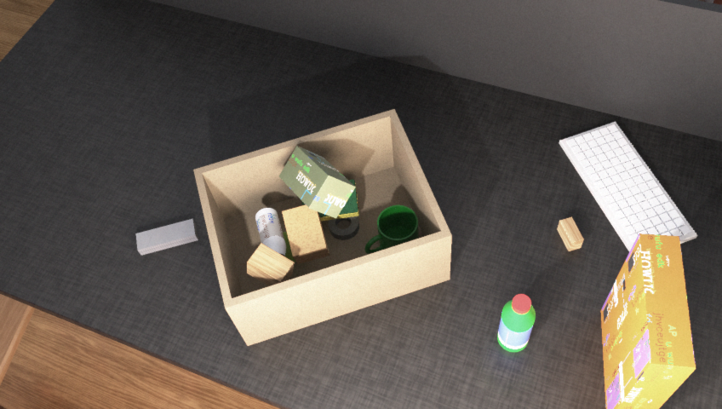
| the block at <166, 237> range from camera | 4.7 ft |
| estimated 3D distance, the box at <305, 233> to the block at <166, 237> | 1.1 ft |
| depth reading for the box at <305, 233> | 4.2 ft |
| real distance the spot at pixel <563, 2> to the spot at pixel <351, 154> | 1.6 ft |
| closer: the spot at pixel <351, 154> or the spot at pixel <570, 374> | the spot at pixel <570, 374> |
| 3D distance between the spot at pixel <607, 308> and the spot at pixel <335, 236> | 1.7 ft |
